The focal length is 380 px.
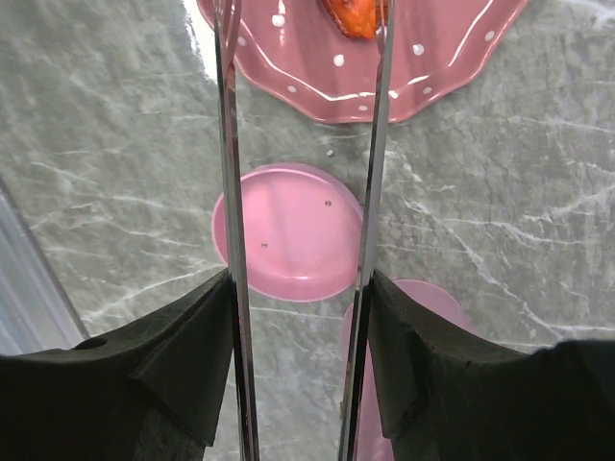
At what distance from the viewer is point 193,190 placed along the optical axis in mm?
288

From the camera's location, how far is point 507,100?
25.2cm

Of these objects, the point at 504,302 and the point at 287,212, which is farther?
the point at 504,302

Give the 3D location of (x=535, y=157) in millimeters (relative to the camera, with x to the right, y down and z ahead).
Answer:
(156, -50, 265)

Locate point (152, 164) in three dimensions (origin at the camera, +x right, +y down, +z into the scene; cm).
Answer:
(-12.2, -4.8, 28.3)

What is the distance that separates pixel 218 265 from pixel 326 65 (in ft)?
0.573

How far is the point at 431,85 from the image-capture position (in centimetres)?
23.5

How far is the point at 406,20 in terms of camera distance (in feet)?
0.752

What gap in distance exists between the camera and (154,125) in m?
0.271

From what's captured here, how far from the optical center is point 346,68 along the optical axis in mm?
241

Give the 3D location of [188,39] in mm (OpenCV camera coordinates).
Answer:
(-84, -125, 249)

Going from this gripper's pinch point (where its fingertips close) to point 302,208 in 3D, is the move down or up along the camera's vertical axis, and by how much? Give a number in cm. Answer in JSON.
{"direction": "up", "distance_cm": 3.3}

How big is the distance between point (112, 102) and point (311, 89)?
144 mm

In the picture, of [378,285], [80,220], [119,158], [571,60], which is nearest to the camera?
[378,285]

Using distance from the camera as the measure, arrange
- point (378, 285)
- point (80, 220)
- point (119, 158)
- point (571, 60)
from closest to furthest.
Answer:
point (378, 285), point (571, 60), point (119, 158), point (80, 220)

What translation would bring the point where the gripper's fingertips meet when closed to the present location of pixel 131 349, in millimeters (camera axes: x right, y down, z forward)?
(-29, 4, -78)

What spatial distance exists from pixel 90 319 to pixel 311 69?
290 millimetres

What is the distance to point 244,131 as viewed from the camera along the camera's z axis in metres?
0.269

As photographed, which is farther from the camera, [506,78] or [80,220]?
[80,220]

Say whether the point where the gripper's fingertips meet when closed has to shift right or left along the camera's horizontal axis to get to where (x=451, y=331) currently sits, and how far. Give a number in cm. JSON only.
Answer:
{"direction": "right", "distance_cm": 3.6}

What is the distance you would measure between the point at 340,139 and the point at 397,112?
0.046 m

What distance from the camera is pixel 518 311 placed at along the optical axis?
0.312 m

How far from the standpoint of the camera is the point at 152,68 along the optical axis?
0.844ft

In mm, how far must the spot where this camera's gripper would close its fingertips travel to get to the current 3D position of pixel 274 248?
150

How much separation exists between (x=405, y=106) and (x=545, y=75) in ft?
0.319

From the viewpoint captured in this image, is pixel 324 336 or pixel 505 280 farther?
pixel 324 336

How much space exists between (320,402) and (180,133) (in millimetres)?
272
